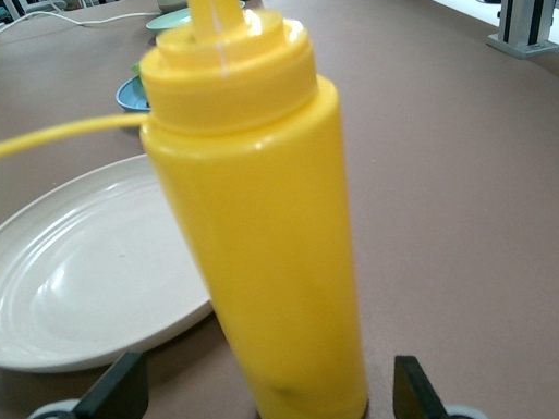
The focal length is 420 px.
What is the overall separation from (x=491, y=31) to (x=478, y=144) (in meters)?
0.305

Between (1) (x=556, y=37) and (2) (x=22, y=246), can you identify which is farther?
(1) (x=556, y=37)

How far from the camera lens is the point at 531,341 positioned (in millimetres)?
181

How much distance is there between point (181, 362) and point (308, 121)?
16.5 cm

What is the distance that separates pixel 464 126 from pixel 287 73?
0.999 feet

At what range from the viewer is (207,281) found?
0.117 m

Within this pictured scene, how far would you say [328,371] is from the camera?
5.37 inches

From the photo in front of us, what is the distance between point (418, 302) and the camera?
0.210 meters

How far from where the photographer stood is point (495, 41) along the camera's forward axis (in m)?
0.480

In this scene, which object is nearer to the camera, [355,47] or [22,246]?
[22,246]

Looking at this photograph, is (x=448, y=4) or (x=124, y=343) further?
(x=448, y=4)

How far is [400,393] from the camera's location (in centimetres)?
13.5

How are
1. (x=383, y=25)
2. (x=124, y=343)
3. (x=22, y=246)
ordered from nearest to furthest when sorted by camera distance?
(x=124, y=343) → (x=22, y=246) → (x=383, y=25)

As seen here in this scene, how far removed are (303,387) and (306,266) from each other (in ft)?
0.176

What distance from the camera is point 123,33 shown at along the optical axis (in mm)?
944

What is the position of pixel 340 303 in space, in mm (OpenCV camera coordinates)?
(18, 28, 123)

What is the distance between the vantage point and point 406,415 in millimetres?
127

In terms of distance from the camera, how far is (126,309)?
0.241 metres

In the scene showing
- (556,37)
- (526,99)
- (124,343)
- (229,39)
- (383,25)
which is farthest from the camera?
(383,25)

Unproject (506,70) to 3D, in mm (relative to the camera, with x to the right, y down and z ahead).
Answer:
(236, -145, 423)

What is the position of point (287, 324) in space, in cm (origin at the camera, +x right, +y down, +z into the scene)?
(0.2, 3.2, 11.7)

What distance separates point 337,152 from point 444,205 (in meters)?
0.193

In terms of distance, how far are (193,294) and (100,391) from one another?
0.113 meters
